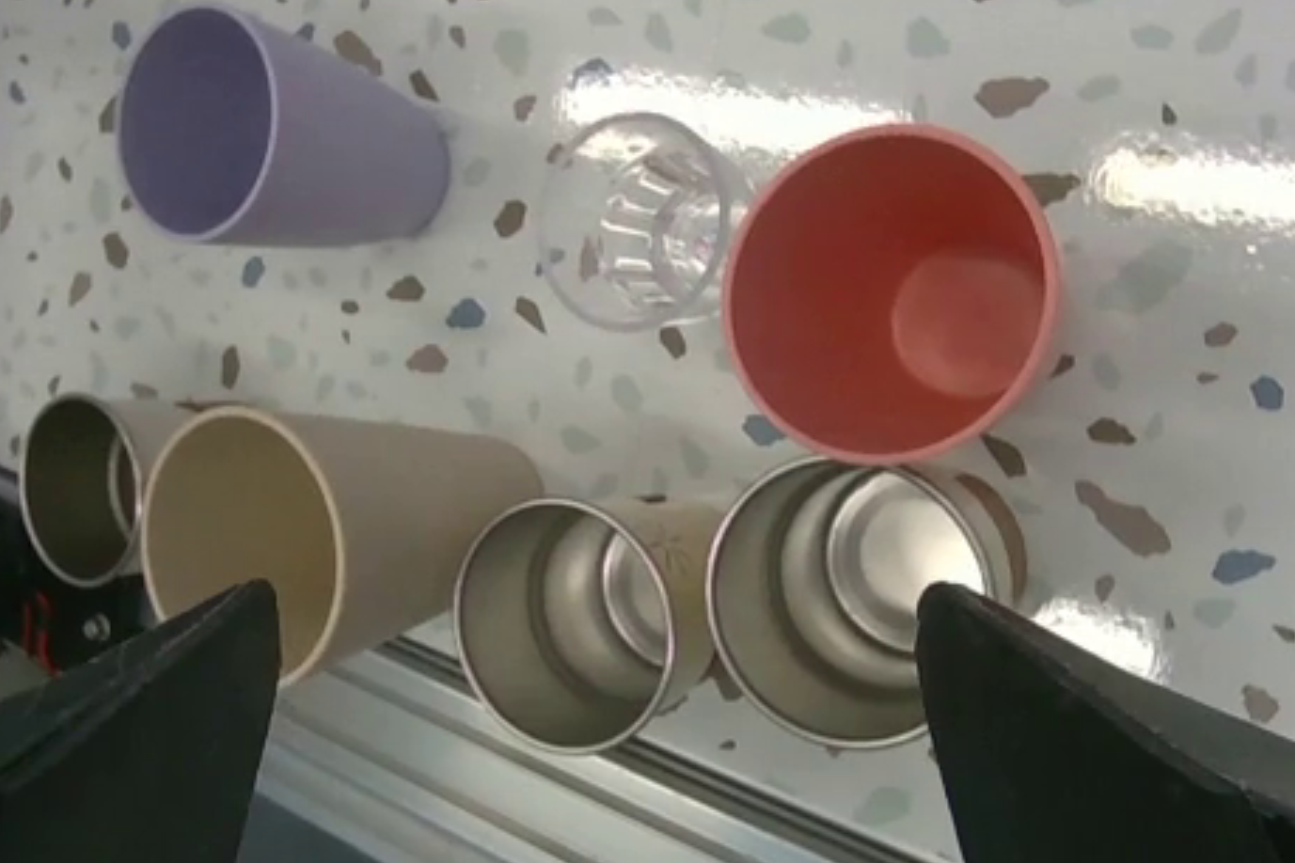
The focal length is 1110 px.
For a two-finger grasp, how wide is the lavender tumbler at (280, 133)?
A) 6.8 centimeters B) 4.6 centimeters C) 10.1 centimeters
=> A
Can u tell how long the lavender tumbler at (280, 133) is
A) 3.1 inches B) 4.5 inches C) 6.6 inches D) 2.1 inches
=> B
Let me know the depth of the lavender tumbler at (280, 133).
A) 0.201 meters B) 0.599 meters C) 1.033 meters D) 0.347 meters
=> D
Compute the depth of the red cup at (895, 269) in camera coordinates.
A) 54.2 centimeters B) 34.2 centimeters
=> B
